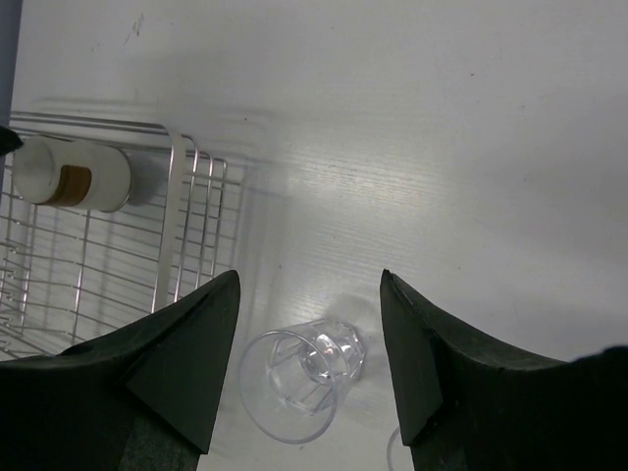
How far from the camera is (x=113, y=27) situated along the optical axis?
18.96 inches

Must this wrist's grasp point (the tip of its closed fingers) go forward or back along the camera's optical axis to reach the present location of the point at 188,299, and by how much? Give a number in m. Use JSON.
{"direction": "back", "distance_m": 0.037}

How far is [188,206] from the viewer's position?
0.424m

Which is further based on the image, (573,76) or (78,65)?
(78,65)

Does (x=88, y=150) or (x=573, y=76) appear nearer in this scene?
(x=573, y=76)

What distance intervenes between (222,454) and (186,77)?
0.420 meters

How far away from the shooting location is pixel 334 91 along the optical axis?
361mm

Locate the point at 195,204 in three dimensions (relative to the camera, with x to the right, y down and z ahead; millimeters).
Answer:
(-141, -32, 429)

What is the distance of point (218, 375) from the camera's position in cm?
12.2

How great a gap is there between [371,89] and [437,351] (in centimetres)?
31.2

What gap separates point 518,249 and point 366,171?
5.58 inches

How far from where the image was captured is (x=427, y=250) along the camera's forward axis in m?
0.328

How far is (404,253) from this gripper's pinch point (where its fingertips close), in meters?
0.201

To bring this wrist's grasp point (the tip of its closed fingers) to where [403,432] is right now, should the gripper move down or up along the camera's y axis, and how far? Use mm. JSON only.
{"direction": "down", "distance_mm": 37}

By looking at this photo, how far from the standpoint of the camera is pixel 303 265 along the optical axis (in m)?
0.375

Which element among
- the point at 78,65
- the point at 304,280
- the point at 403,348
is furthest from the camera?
the point at 78,65

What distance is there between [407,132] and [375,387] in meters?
0.228

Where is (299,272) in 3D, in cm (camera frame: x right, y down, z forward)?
(-2.2, 3.8, 37.7)

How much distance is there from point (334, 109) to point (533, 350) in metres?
0.265

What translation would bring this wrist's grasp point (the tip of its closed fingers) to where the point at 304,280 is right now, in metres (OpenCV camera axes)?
(-0.012, 0.027, 0.225)

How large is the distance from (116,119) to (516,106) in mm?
451

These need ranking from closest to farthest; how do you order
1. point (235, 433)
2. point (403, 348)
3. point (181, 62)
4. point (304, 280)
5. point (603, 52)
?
1. point (403, 348)
2. point (603, 52)
3. point (304, 280)
4. point (235, 433)
5. point (181, 62)

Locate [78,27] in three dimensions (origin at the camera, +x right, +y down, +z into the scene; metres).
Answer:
(-0.326, -0.274, 0.508)

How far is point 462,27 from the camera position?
1.034 feet

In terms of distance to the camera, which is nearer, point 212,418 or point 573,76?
point 212,418

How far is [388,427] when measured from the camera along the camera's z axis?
341 millimetres

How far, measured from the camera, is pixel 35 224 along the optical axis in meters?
0.547
